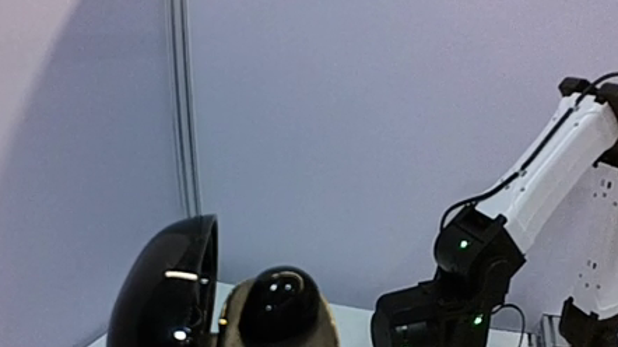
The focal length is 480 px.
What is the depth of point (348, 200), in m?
0.88
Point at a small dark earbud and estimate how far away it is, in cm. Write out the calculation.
Location: (281, 304)
Endpoints: (243, 305), (319, 305)
Span in the image = 319 - 243 = 76 px
True span ≈ 1.5 cm
Distance from the camera = focal length · true span / span in the image = 480 · 1.5 / 76 = 9.5 cm
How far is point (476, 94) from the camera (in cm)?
72.5
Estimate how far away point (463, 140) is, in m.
0.76
